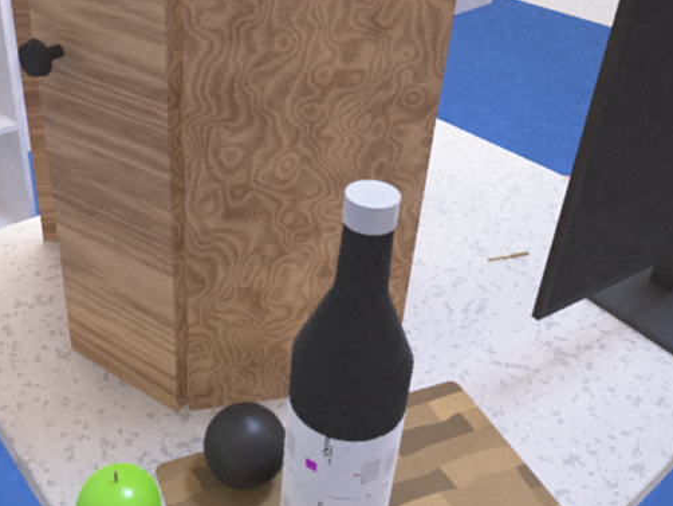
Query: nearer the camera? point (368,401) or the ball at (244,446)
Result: point (368,401)
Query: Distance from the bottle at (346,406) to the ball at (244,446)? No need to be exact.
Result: 154 millimeters
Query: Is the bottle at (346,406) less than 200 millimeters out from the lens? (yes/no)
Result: no
